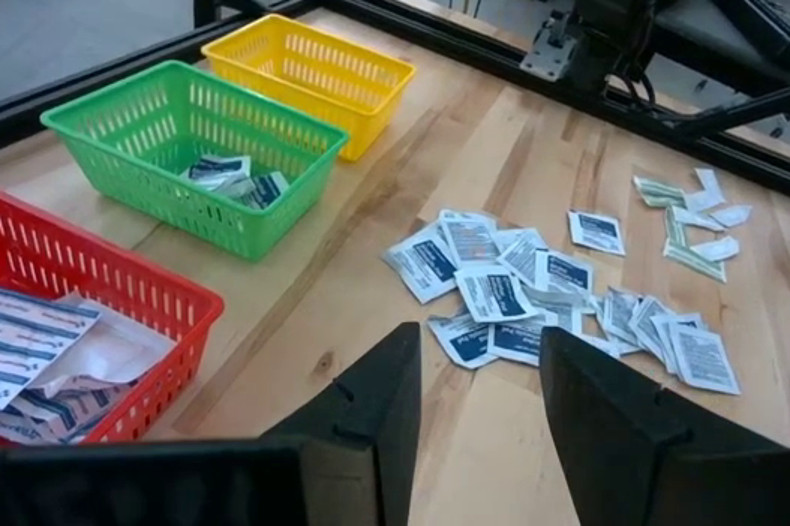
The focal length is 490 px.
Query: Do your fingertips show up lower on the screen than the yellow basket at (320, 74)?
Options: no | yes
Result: yes
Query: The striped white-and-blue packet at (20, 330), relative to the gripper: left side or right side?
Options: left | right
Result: left
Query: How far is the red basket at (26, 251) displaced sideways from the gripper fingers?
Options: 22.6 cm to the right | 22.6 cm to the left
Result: 22.6 cm to the left
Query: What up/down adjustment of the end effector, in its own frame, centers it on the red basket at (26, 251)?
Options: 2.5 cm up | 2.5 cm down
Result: 2.5 cm down
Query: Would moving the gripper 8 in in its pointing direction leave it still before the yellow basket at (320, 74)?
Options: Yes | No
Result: Yes
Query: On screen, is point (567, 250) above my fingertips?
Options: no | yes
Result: yes
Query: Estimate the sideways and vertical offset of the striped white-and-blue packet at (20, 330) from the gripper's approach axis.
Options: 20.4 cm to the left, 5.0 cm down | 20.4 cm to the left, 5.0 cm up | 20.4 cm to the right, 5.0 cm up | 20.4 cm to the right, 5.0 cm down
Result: 20.4 cm to the left, 5.0 cm down
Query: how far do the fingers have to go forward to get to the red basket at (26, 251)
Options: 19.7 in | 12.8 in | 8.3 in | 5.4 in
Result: 5.4 in
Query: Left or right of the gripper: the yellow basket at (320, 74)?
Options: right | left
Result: left
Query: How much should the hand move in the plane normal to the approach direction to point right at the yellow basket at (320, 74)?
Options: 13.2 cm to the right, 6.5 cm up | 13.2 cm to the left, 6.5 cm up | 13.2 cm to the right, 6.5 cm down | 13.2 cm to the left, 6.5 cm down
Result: 13.2 cm to the left, 6.5 cm up
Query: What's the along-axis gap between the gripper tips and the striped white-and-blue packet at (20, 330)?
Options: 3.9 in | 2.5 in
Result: 3.9 in
